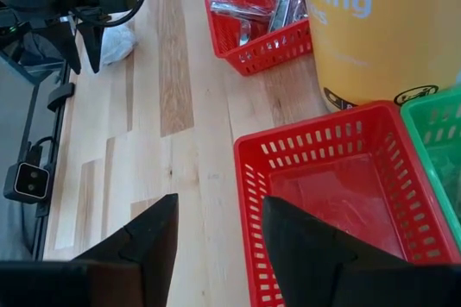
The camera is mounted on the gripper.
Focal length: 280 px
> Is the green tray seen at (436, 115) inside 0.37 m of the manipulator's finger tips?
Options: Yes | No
Yes
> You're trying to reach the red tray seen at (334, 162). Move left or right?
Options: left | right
right
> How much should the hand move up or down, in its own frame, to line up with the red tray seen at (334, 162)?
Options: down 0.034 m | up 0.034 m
down 0.034 m
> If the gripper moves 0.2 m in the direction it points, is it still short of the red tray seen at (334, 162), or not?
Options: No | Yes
No
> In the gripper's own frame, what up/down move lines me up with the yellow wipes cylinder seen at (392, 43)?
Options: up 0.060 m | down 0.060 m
up 0.060 m
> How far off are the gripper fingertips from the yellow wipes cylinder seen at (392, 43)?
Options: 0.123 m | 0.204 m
0.123 m
